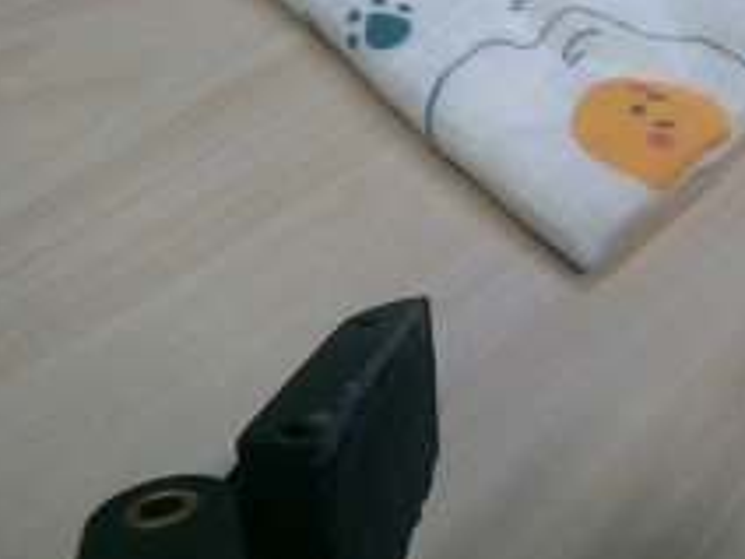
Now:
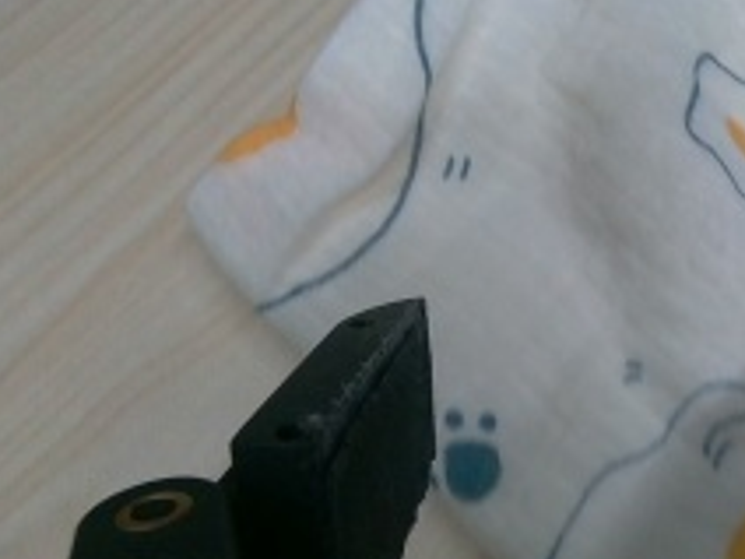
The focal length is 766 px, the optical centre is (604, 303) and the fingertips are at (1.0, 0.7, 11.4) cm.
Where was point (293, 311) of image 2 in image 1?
out of view
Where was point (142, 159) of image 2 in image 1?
out of view
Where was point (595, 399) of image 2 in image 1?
[487, 7]
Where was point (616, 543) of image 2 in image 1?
[492, 86]
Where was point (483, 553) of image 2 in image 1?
[384, 100]
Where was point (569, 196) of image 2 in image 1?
out of view
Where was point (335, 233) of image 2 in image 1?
out of view
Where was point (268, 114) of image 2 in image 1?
out of view
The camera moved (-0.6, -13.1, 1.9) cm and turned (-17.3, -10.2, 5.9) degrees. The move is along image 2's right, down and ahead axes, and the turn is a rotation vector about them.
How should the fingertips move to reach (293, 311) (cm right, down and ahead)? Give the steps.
In image 1: out of view, so can't triangulate
Depth ≈ 14.6 cm
Right of the camera = (x − centre x) × depth / focal length = (293 − 604) × 14.6 / 766 = -5.9 cm
Down from the camera = (y − centre y) × depth / focal length = (311 − 303) × 14.6 / 766 = 0.2 cm
Offset = (right, down, depth) − fingertips = (-5.9, 0.2, 14.6) − (1.0, 0.7, 11.4) = (-6.9, -0.5, 3.2) cm
Between the fingers? no
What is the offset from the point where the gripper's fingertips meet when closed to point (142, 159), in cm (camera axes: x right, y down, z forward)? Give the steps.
In image 1: out of view, so can't triangulate
Depth ≈ 15.7 cm
Right of the camera = (x − centre x) × depth / focal length = (142 − 604) × 15.7 / 766 = -9.5 cm
Down from the camera = (y − centre y) × depth / focal length = (159 − 303) × 15.7 / 766 = -3.0 cm
Offset = (right, down, depth) − fingertips = (-9.5, -3.0, 15.7) − (1.0, 0.7, 11.4) = (-10.5, -3.7, 4.3) cm
Between the fingers? no
